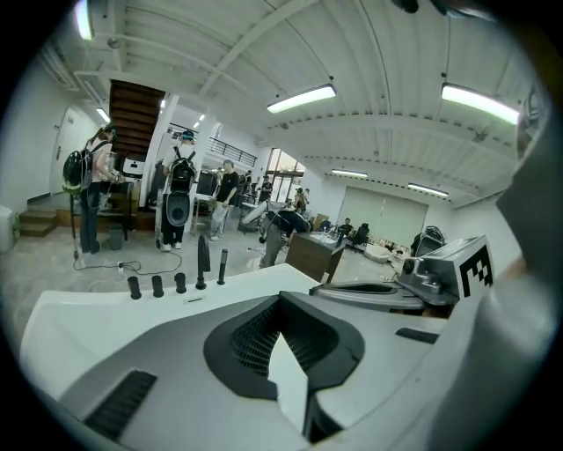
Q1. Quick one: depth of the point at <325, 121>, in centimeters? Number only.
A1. 207.9

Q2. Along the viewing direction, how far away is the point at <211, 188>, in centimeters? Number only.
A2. 290.4

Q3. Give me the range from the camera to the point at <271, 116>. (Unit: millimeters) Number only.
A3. 2469

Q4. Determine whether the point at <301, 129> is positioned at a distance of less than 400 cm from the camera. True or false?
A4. true

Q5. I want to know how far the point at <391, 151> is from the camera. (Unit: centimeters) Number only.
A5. 229.4

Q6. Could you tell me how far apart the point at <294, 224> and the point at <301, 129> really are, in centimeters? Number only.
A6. 220.9

